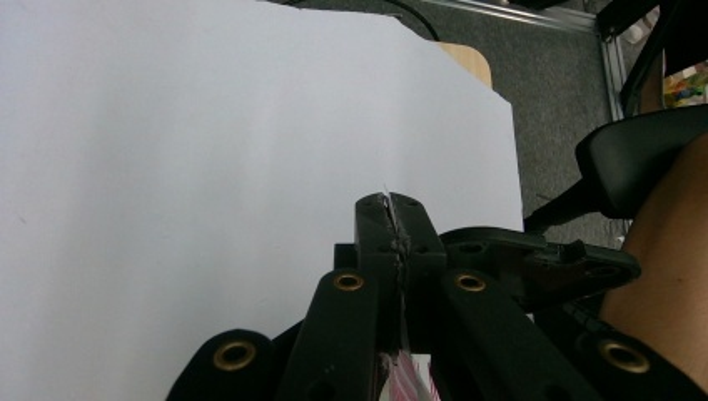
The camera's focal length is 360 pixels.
For point (369, 60) versus point (67, 323), the deeper object is point (369, 60).
The image puts point (4, 274) at a depth of 22 cm.
The depth gap between point (336, 303) and the farther point (331, 192) is 20 cm.
Relative to the camera, point (176, 296) sits at a depth of 23 cm.
In this image, the depth of point (536, 266) is roughly 9 cm.
Straight-line distance, point (4, 274) to point (336, 303): 26 cm.
